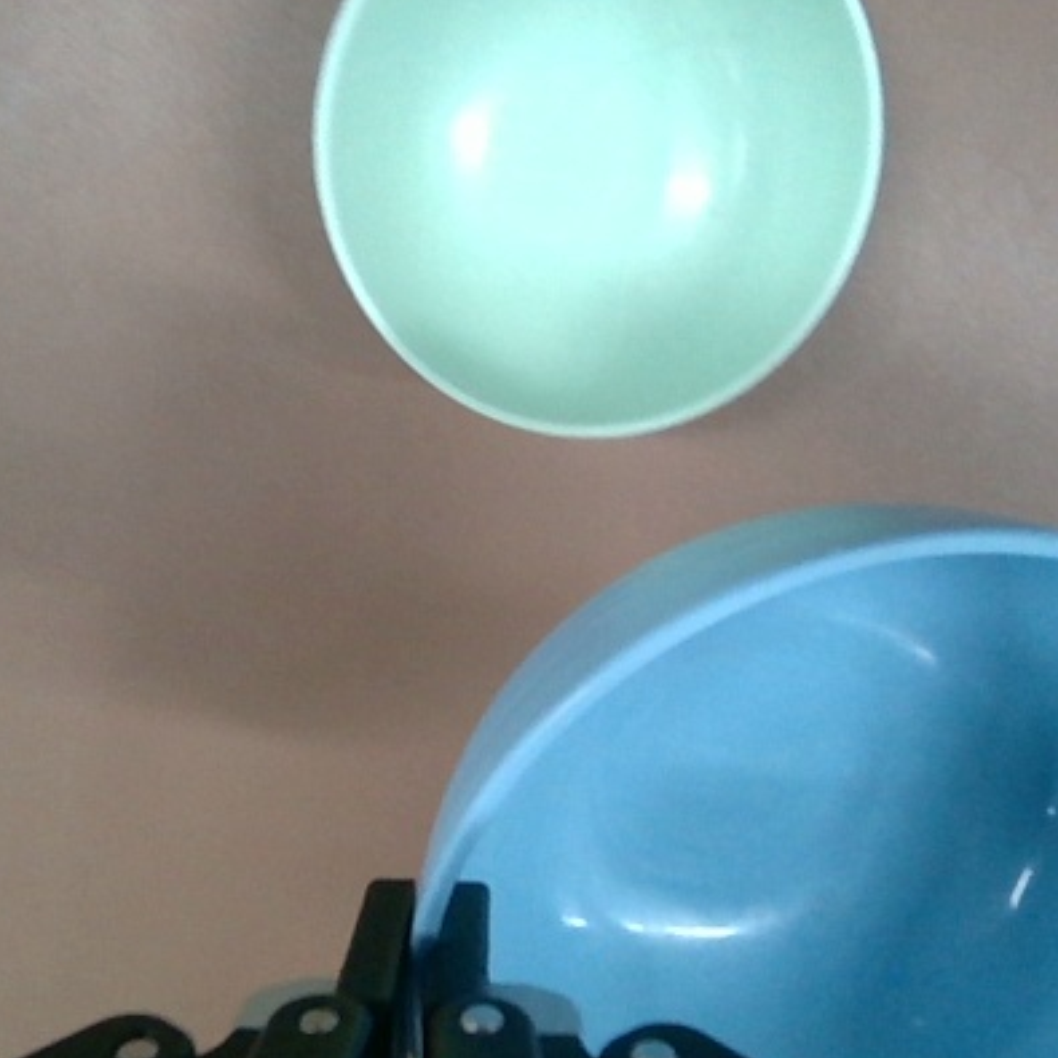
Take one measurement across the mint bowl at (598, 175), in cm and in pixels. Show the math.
Physical size ≈ 13.7 cm
Opposite edges: (317, 186), (877, 186)
Size in the image = 877 - 317 = 560 px
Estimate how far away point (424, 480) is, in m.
0.328
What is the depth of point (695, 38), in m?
0.268
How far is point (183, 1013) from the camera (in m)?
0.396
